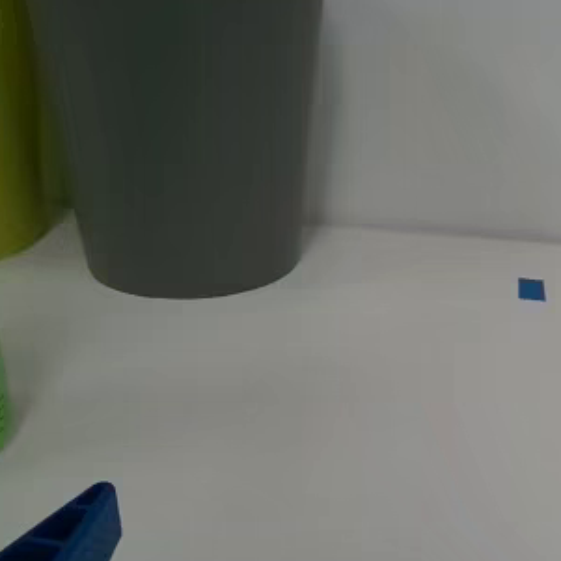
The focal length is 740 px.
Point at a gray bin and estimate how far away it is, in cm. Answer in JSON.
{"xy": [177, 107], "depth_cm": 43.4}
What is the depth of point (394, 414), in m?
0.385
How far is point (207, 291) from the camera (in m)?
0.500
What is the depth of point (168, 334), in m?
0.453
